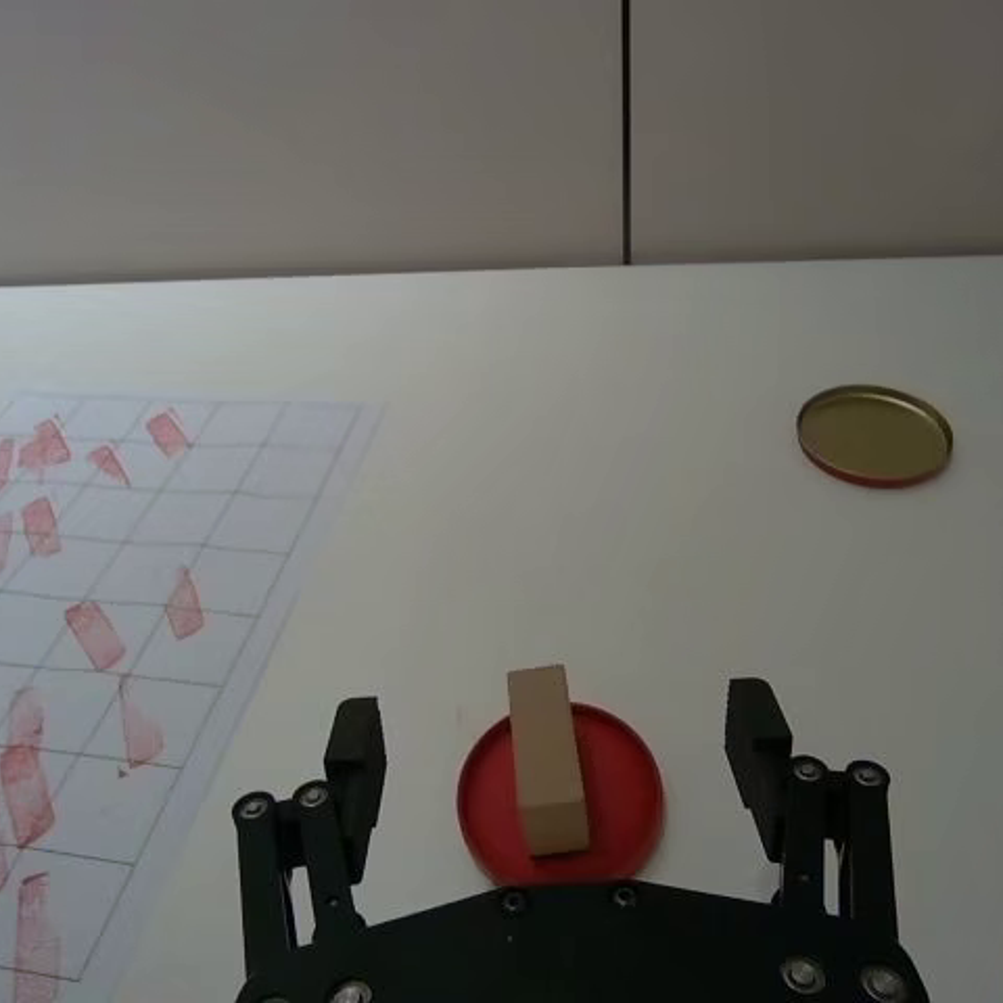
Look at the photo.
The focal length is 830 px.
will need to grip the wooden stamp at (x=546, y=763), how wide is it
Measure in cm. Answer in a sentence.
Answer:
For the wooden stamp at (x=546, y=763), the width is 1.8 cm.
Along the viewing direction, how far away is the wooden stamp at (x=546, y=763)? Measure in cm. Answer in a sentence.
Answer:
The range from the camera to the wooden stamp at (x=546, y=763) is 23.3 cm.
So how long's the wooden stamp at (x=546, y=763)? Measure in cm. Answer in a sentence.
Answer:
The overall length of the wooden stamp at (x=546, y=763) works out to 5.4 cm.
